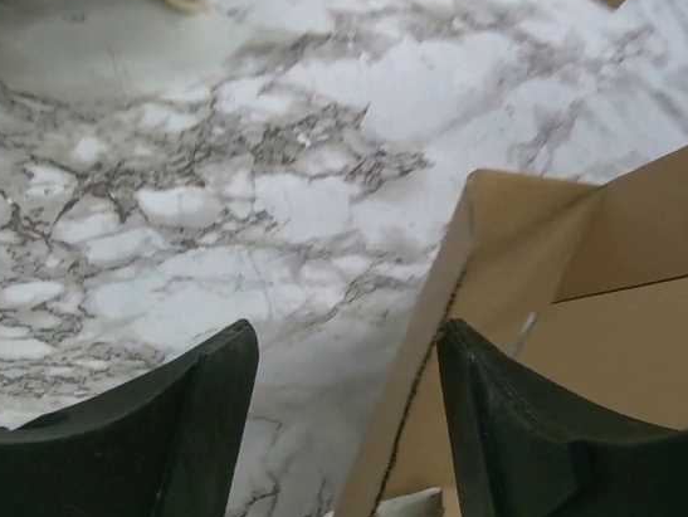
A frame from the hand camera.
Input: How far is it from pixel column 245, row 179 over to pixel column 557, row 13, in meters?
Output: 0.369 m
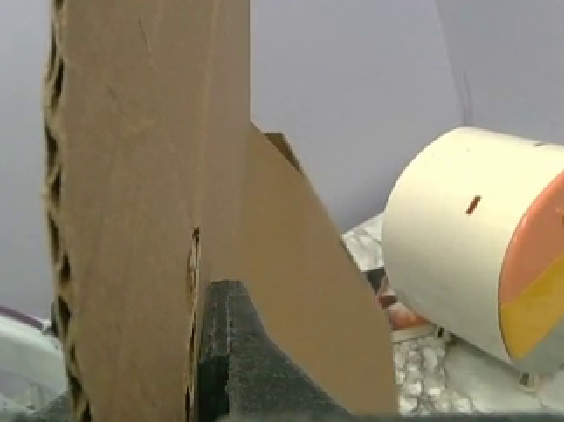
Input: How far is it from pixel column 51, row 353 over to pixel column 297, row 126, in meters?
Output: 0.536 m
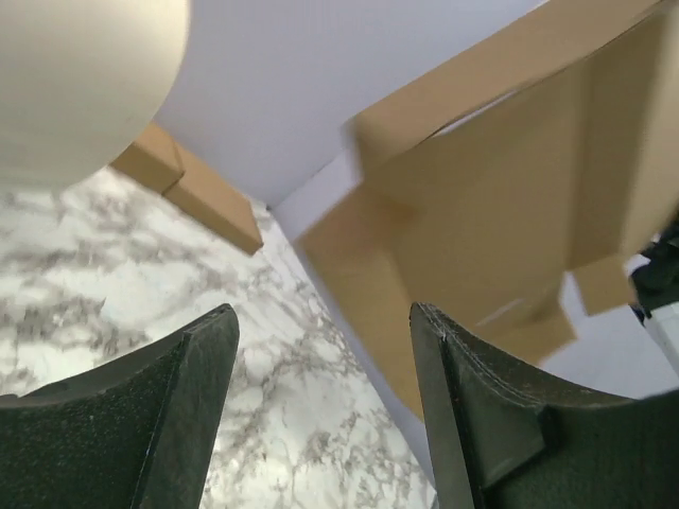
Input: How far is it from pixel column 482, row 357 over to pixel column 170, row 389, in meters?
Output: 0.069 m
